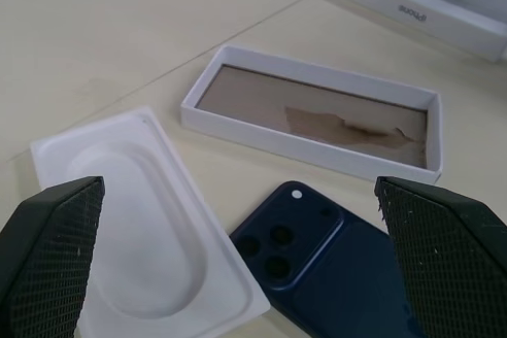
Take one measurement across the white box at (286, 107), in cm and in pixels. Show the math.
True size ≈ 16.9 cm
Opposite edges: (194, 85), (441, 144)
Size in the image = √((441 − 194)² + (144 − 85)²) = 254 px
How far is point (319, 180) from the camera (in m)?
0.251
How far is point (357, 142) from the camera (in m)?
0.274
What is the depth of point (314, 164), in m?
0.258
